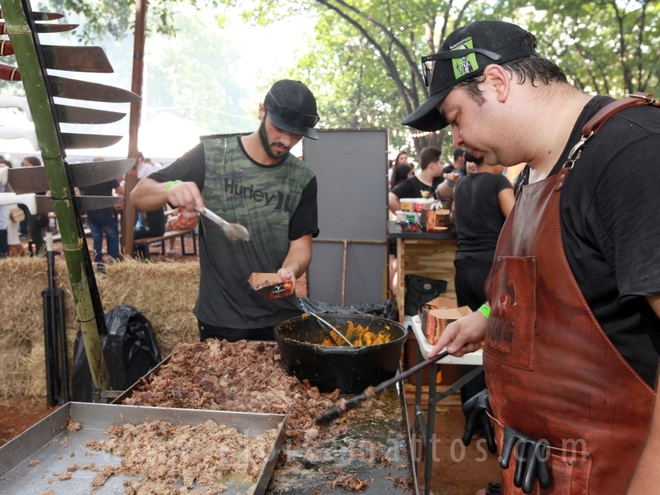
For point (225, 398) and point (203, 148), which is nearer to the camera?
point (225, 398)

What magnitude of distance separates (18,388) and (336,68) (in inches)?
521

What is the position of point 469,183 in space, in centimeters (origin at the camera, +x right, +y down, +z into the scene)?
(119, -55, 422)

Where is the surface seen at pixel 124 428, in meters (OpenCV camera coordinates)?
(-0.69, 0.60, 1.68)

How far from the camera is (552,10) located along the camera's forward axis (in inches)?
315

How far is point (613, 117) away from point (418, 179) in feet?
19.6

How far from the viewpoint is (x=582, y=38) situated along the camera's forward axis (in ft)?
27.6

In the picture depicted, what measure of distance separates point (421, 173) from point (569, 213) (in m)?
6.01

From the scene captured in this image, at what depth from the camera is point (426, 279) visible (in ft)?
17.4

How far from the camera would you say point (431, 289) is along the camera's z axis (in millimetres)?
5207

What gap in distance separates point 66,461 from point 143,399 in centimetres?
35

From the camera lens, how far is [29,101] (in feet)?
6.18

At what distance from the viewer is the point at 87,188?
8504 mm

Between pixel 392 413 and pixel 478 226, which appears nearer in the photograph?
pixel 392 413

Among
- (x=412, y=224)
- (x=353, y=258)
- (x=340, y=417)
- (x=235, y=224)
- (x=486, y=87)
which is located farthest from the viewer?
(x=353, y=258)

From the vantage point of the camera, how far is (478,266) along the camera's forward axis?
13.6 ft

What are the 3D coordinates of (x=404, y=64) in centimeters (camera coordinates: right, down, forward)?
(191, -467, 1264)

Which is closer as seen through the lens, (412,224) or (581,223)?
(581,223)

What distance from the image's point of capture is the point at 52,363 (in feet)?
14.5

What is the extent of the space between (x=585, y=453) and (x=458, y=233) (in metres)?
3.29

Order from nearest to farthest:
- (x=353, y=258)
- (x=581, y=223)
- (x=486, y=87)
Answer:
(x=581, y=223), (x=486, y=87), (x=353, y=258)

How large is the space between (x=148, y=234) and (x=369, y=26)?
23.0 feet

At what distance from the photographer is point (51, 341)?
439 centimetres
